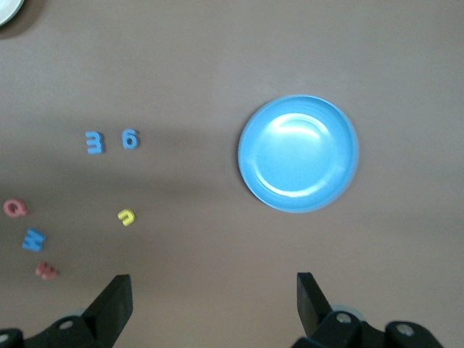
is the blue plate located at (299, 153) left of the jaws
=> no
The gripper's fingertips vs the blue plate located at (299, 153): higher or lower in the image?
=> lower
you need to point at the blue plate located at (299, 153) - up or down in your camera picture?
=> up
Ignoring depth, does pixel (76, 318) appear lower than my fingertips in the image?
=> yes
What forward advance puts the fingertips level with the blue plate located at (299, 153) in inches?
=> 12.8
